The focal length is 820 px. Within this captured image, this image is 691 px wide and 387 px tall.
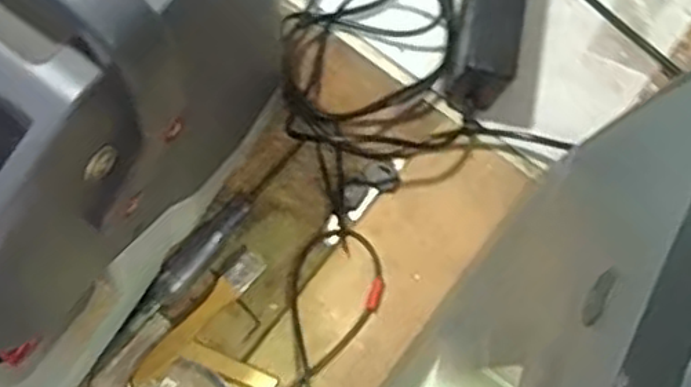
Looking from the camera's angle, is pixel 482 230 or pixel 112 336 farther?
pixel 482 230

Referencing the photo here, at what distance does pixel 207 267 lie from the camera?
63.8 centimetres

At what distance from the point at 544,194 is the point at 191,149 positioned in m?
0.24

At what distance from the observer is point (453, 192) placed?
26.88 inches

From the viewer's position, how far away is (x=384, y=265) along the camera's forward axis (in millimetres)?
661

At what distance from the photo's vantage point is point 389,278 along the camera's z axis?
2.159ft

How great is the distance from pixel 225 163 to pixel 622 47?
1.215ft

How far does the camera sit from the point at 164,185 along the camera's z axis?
526 millimetres

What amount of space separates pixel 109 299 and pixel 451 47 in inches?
13.73

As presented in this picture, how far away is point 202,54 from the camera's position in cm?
47.0

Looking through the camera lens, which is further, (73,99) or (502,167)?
(502,167)

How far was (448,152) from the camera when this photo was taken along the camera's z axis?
2.295 ft

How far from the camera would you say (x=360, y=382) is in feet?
2.08

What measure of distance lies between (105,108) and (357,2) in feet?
1.24

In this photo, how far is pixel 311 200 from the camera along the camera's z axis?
66.8cm

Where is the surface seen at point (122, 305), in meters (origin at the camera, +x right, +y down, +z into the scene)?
(-0.160, 0.080, 0.587)

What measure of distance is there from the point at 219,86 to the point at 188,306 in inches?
7.66

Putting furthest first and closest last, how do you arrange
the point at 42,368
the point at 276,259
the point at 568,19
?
the point at 568,19, the point at 276,259, the point at 42,368

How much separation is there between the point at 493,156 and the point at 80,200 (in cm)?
38.7

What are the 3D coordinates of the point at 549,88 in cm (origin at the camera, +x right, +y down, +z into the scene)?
(17.3, -9.0, 71.9)

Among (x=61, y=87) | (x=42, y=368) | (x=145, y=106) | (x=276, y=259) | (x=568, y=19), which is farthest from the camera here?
(x=568, y=19)

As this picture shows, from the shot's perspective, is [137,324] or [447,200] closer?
[137,324]

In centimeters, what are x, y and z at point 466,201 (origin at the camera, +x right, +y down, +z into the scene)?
(9.6, 0.6, 68.0)
